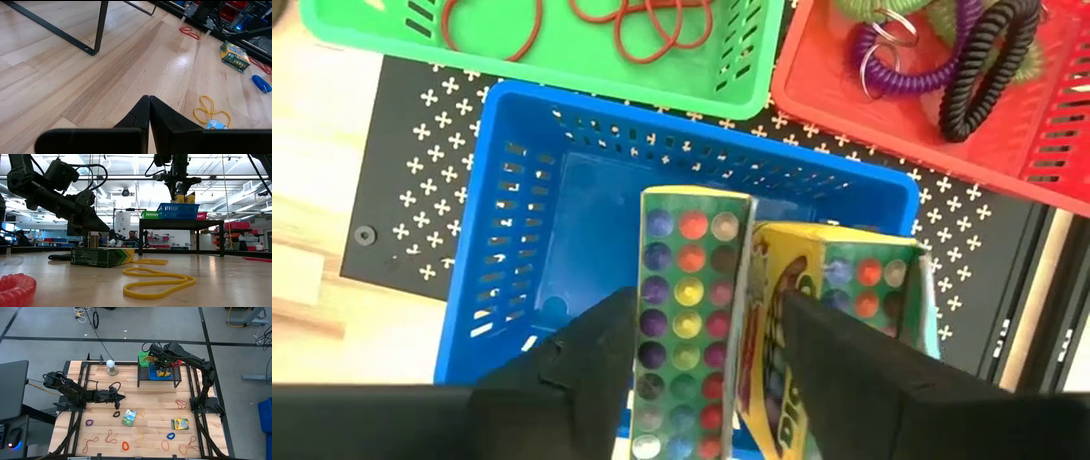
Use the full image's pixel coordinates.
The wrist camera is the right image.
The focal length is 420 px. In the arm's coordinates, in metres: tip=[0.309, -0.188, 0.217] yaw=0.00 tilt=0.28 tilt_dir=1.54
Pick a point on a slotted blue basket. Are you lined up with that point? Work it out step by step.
Slotted blue basket: at (528, 218)
Going straight down, the gripper lands at: (717, 303)
Gap right in the picture ≈ -0.072 m
Gap up in the picture ≈ 0.019 m
Picture right, in the arm's axes = (cos(yaw), sin(yaw)) = (cos(0.00), sin(0.00)) = (1.000, 0.000)
Picture up, in the arm's axes = (-sin(yaw), cos(yaw)) = (0.000, 1.000)
Move = gap right × picture right + gap up × picture up = -0.072 × (1.000, 0.000) + 0.019 × (0.000, 1.000) = (-0.072, 0.019) m
New position = tip + move = (0.309, -0.188) + (-0.072, 0.019) = (0.237, -0.169) m
Length of the move = √((-0.072)² + 0.019²) = 0.074 m
Lined up (within 0.02 m)? 0.074 ≥ 0.02, so no
